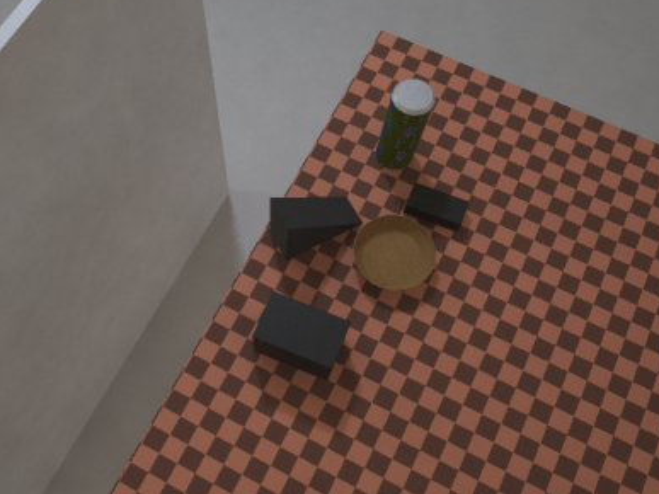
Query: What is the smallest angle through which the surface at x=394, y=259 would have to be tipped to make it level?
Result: 0°
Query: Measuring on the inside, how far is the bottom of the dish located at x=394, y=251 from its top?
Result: 1.9 cm
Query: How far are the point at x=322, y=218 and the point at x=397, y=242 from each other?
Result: 11.4 cm
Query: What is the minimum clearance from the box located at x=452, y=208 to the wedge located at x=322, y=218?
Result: 5.7 cm
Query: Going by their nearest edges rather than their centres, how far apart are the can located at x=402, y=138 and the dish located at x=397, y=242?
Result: 8.1 cm
